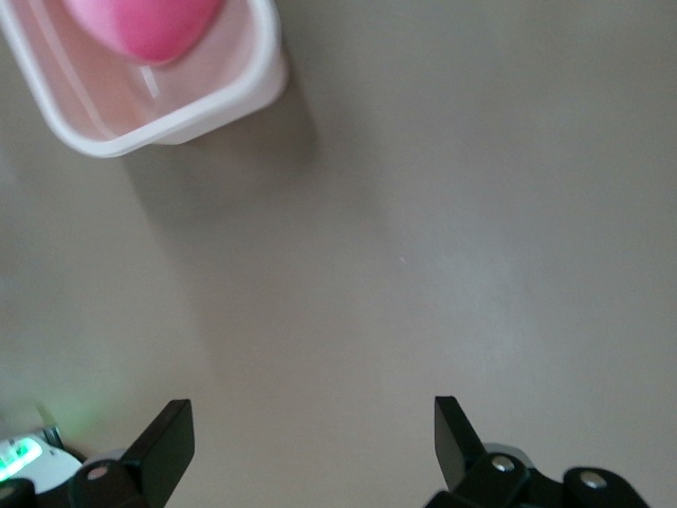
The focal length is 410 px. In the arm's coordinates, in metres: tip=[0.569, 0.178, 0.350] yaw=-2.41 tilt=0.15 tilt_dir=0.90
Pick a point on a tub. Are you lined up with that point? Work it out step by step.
Tub: pixel (243, 95)
Going straight down, the gripper lands at: (371, 263)
Error right in the picture ≈ -0.105 m
Error up in the picture ≈ 0.174 m
Picture right, in the arm's axes = (cos(yaw), sin(yaw)) = (cos(-2.41), sin(-2.41)) = (-0.744, -0.668)
Picture up, in the arm's axes = (-sin(yaw), cos(yaw)) = (0.668, -0.744)
Move = error right × picture right + error up × picture up = -0.105 × (-0.744, -0.668) + 0.174 × (0.668, -0.744) = (0.194, -0.059) m
Goal = tip + move = (0.569, 0.178) + (0.194, -0.059) = (0.763, 0.119) m
Length of the move = √(0.194² + (-0.059)²) = 0.203 m
Lined up (within 0.02 m)? 0.203 ≥ 0.02, so no
